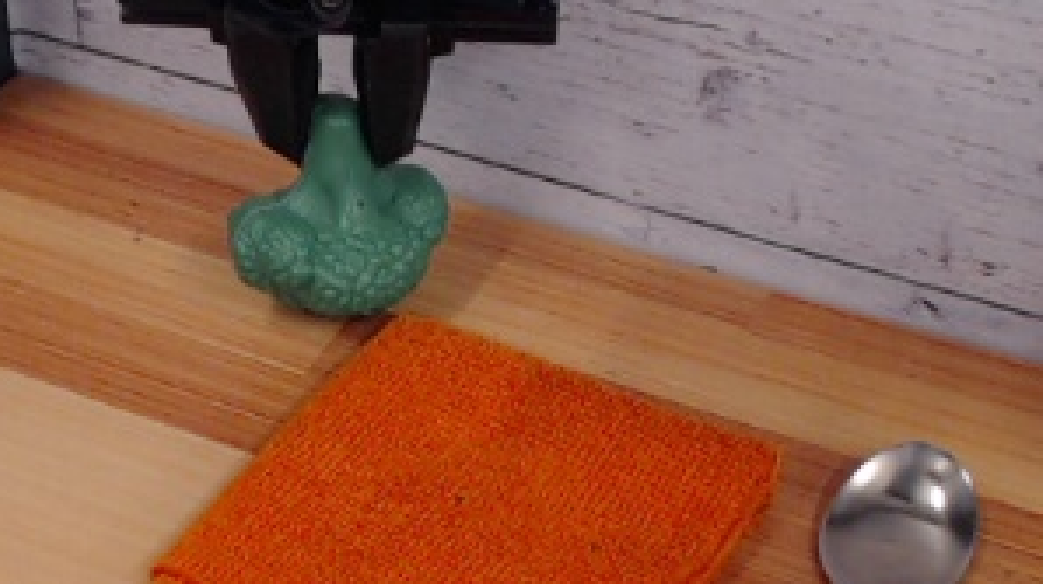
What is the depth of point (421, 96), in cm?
49.6
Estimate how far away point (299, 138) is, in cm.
51.7
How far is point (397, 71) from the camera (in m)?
0.488
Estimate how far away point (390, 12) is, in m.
0.478
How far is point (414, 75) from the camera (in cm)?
48.9
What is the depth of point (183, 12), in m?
0.493
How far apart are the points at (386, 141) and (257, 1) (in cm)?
5.1
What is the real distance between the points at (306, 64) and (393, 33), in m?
0.043
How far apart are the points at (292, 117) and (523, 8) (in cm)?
6.3
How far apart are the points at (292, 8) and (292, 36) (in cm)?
0.6
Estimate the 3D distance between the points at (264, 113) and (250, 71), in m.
0.016
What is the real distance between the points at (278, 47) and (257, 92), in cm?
1.8
